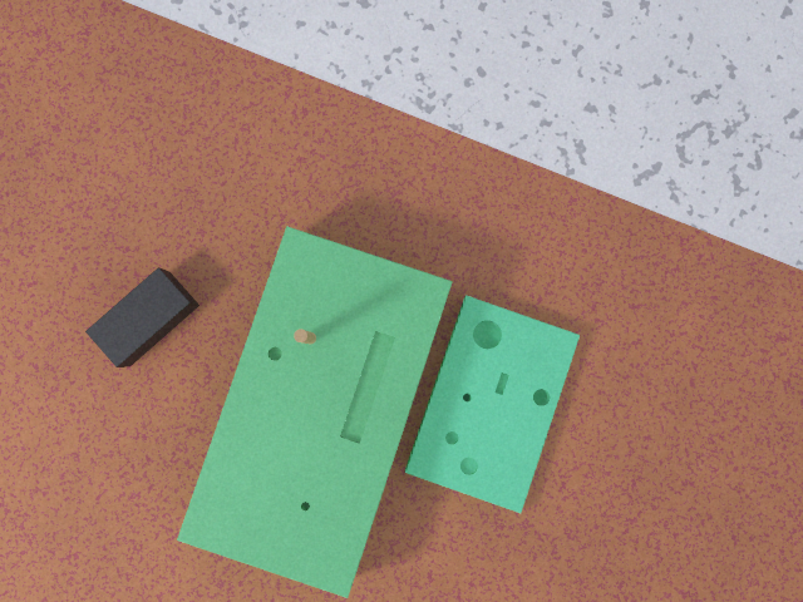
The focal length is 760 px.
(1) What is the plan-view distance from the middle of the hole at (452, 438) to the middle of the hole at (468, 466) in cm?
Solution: 1.8
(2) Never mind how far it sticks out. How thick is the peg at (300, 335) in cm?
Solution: 0.6
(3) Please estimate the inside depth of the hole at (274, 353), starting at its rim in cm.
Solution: 0.4
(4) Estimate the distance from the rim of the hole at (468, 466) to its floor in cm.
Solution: 0.3
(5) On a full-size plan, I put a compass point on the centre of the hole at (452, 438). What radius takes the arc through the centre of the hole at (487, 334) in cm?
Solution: 6.2
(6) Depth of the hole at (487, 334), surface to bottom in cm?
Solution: 0.8
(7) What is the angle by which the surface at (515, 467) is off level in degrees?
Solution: 0
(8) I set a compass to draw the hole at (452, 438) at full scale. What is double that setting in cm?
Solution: 0.7
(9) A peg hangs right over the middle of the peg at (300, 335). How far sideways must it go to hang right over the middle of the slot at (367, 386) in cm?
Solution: 4.0
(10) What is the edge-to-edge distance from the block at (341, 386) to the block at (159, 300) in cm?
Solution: 4.0
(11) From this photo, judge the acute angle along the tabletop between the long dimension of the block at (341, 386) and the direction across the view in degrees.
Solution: 72
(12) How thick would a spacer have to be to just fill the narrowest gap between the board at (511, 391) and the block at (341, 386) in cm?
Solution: 1.0
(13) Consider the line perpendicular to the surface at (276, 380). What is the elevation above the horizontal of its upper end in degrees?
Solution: 90
